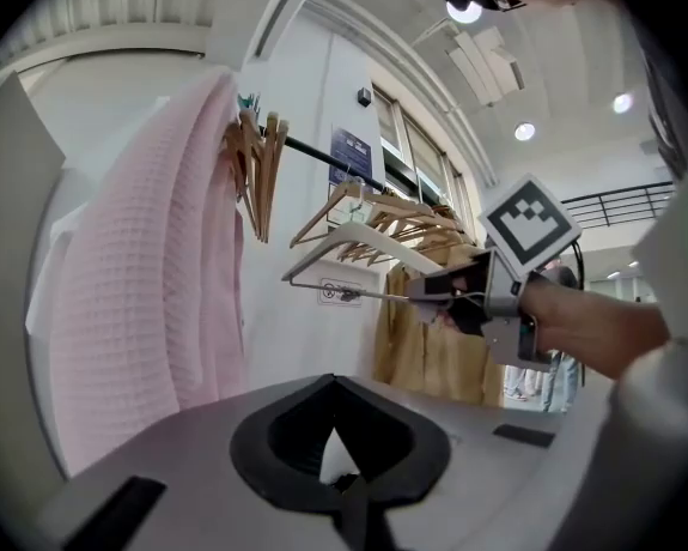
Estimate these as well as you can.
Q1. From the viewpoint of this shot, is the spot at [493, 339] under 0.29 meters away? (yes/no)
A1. Yes.

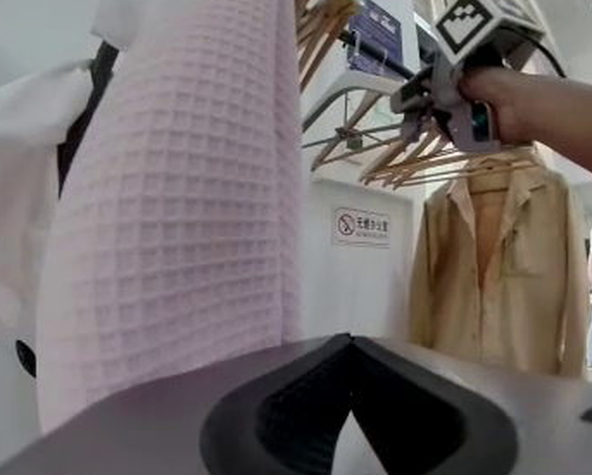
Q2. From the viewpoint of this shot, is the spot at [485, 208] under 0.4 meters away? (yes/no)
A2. No.

